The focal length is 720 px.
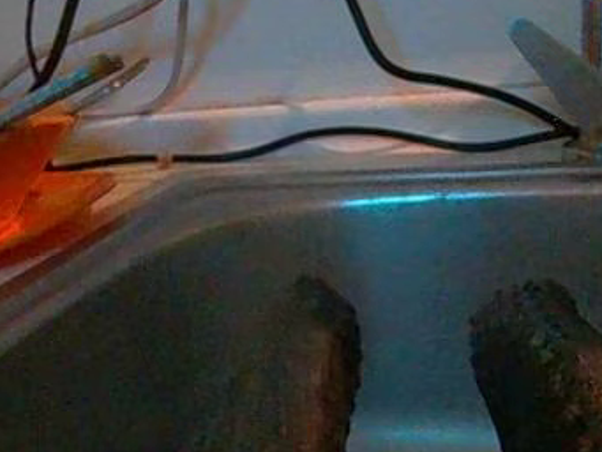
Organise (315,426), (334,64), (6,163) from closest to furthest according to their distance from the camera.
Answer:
(315,426)
(6,163)
(334,64)

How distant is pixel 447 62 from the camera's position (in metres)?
0.454

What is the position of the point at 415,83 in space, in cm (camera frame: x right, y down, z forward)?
(7.7, -9.4, 47.1)

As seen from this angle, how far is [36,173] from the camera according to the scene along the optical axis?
1.252 ft

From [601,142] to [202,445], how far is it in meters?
0.372

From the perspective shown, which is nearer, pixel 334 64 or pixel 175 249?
pixel 175 249

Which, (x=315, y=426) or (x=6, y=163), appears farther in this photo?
(x=6, y=163)

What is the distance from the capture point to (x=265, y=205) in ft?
1.359

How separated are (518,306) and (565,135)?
0.374 metres

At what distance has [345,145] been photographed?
0.488 metres

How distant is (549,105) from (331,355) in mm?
396

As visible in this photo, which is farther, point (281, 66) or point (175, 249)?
point (281, 66)

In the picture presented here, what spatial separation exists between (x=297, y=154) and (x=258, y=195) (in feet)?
0.258

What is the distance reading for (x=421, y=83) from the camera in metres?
0.468

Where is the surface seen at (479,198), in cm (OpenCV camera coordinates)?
(10.0, -1.5, 39.0)

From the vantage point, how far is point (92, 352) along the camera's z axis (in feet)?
1.033

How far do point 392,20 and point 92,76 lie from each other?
221mm

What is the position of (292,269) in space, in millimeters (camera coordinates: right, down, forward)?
(-5, 26, 410)

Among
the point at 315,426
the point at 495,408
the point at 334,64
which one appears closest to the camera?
the point at 315,426

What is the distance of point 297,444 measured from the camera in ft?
0.212

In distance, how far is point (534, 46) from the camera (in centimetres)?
36.7

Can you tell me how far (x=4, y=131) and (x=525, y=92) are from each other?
299 mm

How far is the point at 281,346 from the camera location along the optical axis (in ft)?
0.264
